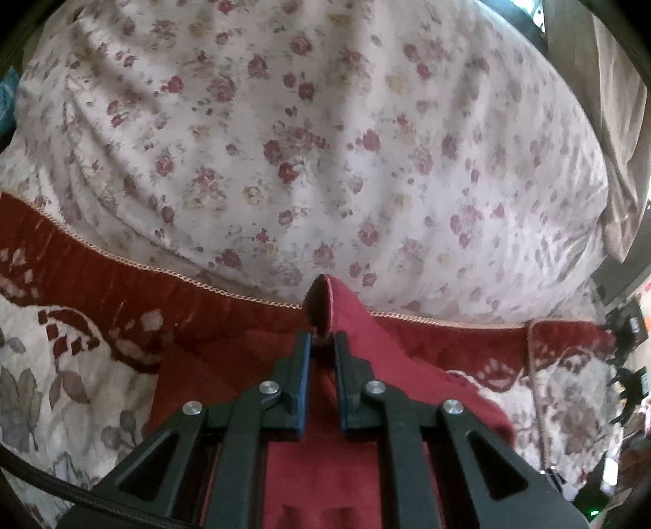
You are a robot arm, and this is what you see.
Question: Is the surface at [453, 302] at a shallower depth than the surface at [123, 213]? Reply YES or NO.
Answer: NO

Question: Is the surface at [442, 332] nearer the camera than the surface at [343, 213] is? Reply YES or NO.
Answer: NO

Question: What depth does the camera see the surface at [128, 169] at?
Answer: 0.219 m

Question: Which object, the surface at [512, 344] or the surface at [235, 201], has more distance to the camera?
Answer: The surface at [512, 344]

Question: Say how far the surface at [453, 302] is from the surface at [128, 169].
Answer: 0.498 m

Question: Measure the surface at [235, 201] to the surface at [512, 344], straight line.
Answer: 0.565 m

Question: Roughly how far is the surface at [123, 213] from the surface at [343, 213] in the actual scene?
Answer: 0.280 m

